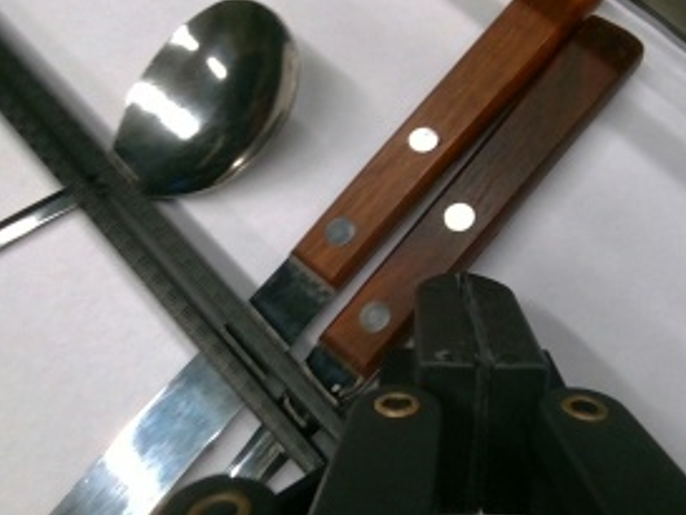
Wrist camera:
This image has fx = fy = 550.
The metal spoon seen at (209, 96) — depth in centimeters? Number only.
11

distance the darker wooden handle seen at (571, 89) and the metal spoon seen at (209, 96)
Use centimeters. Number only.
8

